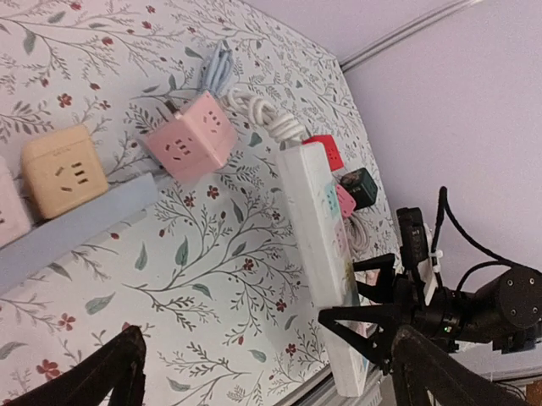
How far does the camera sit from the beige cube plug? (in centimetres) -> It's roughly 17.7 centimeters from the lens.
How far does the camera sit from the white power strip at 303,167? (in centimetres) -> It's roughly 25.0 centimeters from the lens.
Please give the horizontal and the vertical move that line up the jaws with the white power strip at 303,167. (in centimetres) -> Move 3.0 centimeters right and 0.7 centimeters up.
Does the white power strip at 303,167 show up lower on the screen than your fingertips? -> No.
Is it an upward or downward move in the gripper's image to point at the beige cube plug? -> Up from the camera's view.
